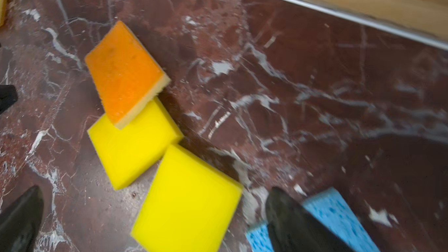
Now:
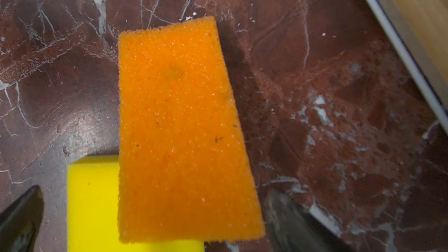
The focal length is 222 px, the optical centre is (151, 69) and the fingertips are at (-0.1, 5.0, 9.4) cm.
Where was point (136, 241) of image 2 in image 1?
[125, 123]
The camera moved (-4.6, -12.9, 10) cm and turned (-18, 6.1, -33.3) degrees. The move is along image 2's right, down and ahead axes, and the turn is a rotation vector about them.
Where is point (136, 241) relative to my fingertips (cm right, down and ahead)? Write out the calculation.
In image 1: (125, 123)
Lens distortion: small
With the camera's turn undone = (125, 123) rotated by (18, -6.1, 33.3) degrees = (96, 26)
Parallax in y = 26 - 241 = -215 px
Pixels from centre = 26 - 69 = -43 px
Depth = (focal length * move down - pixels from centre * move ahead) / parallax = (222 * (-12.9) - (-43) * 10) / (-215) = (-2863.8 - (-430)) / (-215) = -2433.8 / (-215) = 11.3 cm
Right of the camera ≈ -0.8 cm
Down from the camera ≈ 8.2 cm
From the fingertips = (right, down, depth) - fingertips = (-0.8, 8.2, 11.3) - (-0.1, 5.0, 9.4) = (-0.7, 3.2, 1.9) cm
Between the fingers? no
